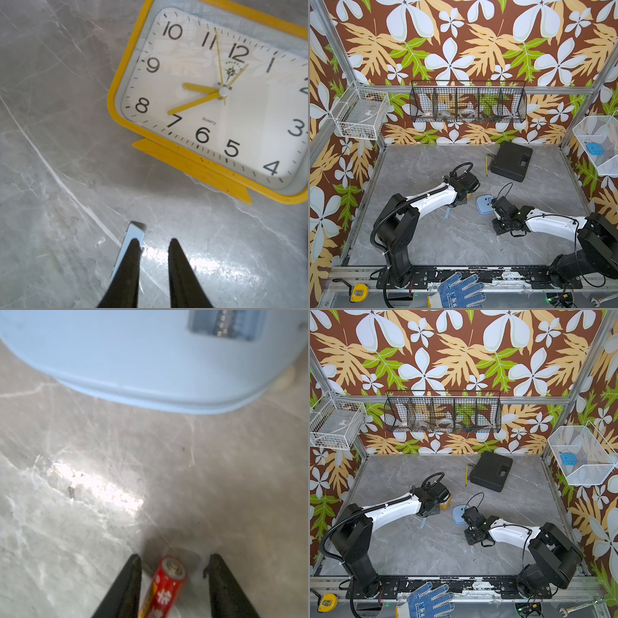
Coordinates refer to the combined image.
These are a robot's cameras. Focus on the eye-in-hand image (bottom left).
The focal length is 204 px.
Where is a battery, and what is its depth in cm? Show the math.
Position in the image: (166, 590)
Endpoints: (148, 591), (174, 602)
Apparent size = √((174 - 148)² + (602 - 591)²) = 28 px
Actual size ≈ 1.3 cm
Depth = focal length · actual size / apparent size = 204 · 1.3 / 28 = 9.5 cm
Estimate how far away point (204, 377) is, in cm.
5.0
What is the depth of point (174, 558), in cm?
9.9
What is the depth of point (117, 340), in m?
0.051
